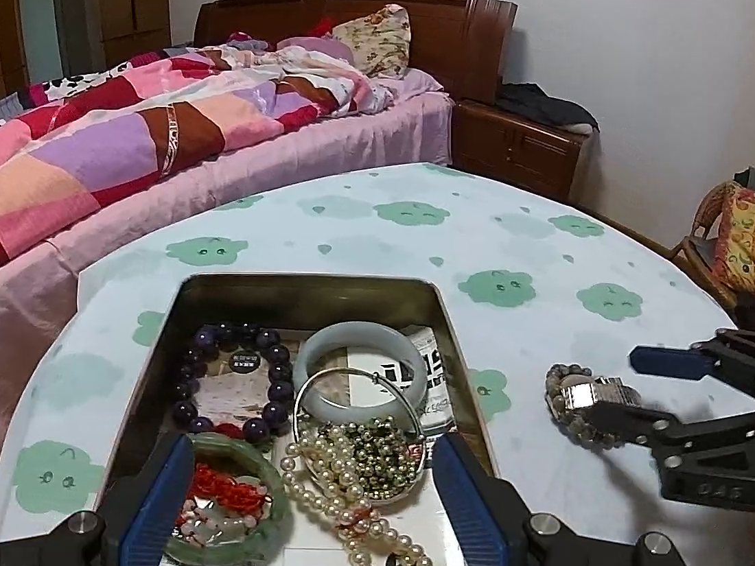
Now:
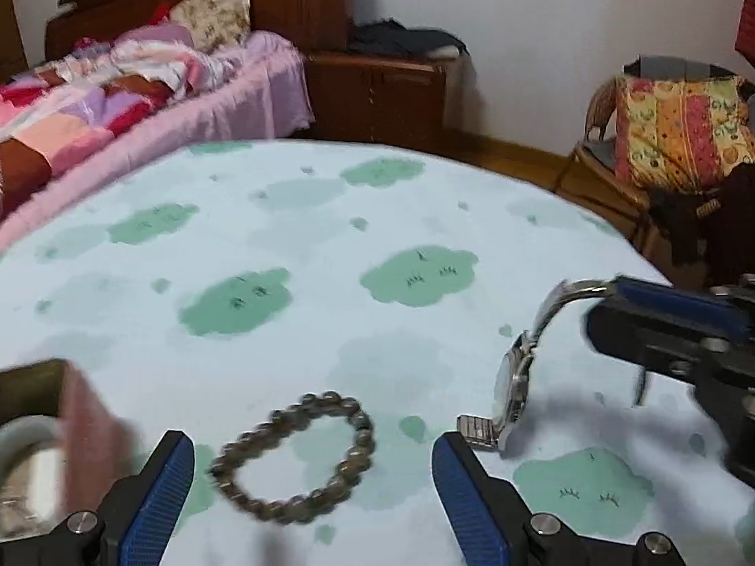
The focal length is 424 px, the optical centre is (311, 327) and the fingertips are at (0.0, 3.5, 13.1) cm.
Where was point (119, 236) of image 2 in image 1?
[387, 215]
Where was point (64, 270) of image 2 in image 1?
[334, 226]
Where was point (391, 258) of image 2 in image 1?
[593, 286]
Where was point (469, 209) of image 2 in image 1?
[635, 267]
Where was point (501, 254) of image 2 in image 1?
[656, 301]
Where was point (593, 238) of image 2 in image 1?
[714, 308]
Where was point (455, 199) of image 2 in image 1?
[626, 258]
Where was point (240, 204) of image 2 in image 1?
[485, 221]
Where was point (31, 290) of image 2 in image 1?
[301, 233]
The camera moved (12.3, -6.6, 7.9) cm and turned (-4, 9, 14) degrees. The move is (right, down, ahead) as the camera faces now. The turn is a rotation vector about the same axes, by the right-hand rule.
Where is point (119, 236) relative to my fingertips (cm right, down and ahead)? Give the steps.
Same point in image 1: (387, 215)
Lens distortion: too large to triangulate
Estimated depth ≈ 28.8 cm
Right of the camera ≈ -14.3 cm
Down from the camera ≈ -6.8 cm
Offset = (right, down, depth) - fingertips = (-14.3, -6.8, 28.8) - (0.0, 3.5, 13.1) = (-14.3, -10.3, 15.7) cm
Between the fingers? no
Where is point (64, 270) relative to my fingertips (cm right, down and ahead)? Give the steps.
Same point in image 1: (334, 226)
Lens distortion: too large to triangulate
Estimated depth ≈ 26.9 cm
Right of the camera ≈ -18.1 cm
Down from the camera ≈ -4.2 cm
Offset = (right, down, depth) - fingertips = (-18.1, -4.2, 26.9) - (0.0, 3.5, 13.1) = (-18.1, -7.7, 13.8) cm
Between the fingers? no
